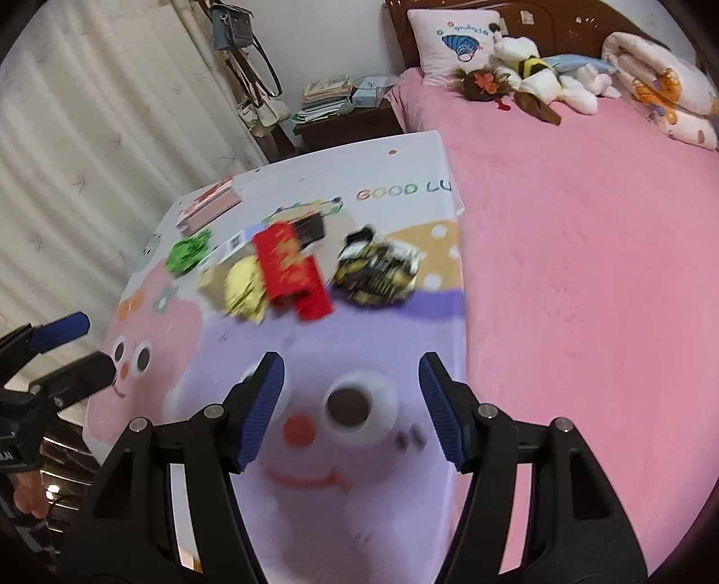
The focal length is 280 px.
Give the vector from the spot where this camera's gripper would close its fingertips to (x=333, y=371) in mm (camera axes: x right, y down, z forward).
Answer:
(-19, 43, 108)

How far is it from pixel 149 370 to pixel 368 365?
33.7 cm

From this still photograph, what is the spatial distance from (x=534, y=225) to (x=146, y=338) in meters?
0.692

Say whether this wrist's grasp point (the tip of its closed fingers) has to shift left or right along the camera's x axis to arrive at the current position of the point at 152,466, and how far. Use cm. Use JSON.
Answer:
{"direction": "left", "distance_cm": 5.9}

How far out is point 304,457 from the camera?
0.200 meters

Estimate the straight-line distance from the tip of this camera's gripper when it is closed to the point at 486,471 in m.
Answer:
0.085

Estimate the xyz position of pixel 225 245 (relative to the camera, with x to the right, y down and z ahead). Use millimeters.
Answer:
(-171, -50, 337)

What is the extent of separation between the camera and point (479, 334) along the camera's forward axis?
1.108 feet

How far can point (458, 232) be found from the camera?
27.6 cm

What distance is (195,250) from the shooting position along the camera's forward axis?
389mm

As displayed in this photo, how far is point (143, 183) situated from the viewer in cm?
55.7

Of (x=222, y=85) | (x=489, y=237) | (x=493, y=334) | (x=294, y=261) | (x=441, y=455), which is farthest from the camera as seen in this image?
(x=222, y=85)

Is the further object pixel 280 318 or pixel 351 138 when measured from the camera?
pixel 351 138

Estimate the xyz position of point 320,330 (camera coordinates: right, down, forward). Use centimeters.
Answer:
(-3.2, 4.7, 26.4)

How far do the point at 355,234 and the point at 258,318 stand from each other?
141 millimetres

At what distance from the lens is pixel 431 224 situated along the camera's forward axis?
0.955ft

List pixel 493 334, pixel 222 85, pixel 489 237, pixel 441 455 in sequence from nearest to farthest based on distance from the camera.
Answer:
pixel 441 455 → pixel 493 334 → pixel 489 237 → pixel 222 85

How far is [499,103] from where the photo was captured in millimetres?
644

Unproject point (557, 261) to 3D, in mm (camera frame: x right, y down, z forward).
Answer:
(328, -34, 356)

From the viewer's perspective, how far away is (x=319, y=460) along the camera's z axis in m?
0.196

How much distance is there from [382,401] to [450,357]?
0.216ft

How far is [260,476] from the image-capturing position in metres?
0.198

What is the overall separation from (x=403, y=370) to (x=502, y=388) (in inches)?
6.86

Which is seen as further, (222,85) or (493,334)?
(222,85)

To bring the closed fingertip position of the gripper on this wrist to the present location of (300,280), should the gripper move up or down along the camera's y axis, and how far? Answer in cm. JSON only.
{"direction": "up", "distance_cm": 3.8}

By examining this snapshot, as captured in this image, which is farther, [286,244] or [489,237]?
[489,237]

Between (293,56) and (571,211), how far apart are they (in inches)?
52.73
